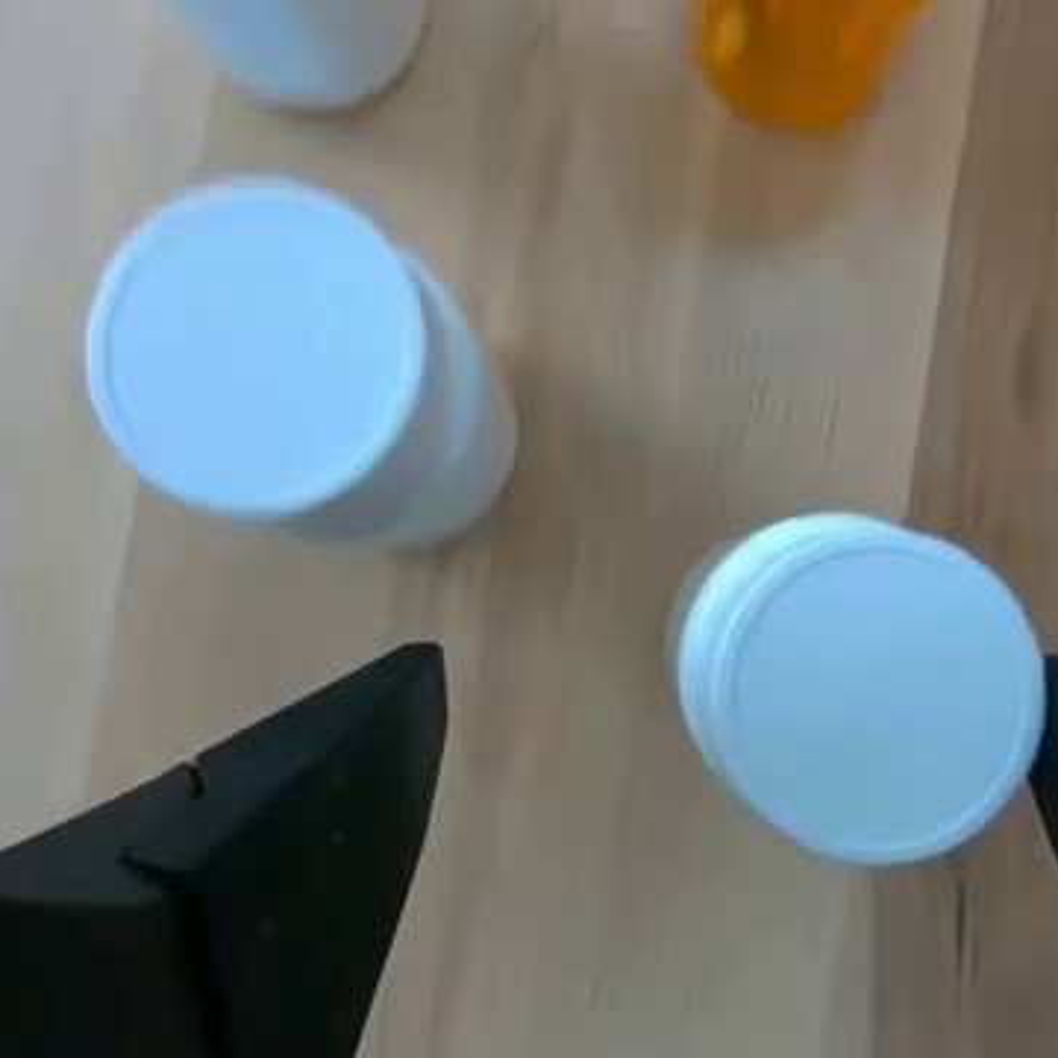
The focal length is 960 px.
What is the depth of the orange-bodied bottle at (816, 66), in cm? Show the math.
Real size ~ 3.3 cm
Edge pixels: (700, 66), (891, 66)
Size in the image = 891 - 700 = 191 px
Depth = focal length * real size / size in the image = 960 * 3.3 / 191 = 16.6 cm
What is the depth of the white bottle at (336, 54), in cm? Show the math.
Real size ~ 3.2 cm
Edge pixels: (213, 54), (409, 54)
Size in the image = 409 - 213 = 196 px
Depth = focal length * real size / size in the image = 960 * 3.2 / 196 = 15.7 cm
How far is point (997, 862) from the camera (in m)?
0.169
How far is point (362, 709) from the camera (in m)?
0.086
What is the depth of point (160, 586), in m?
0.165
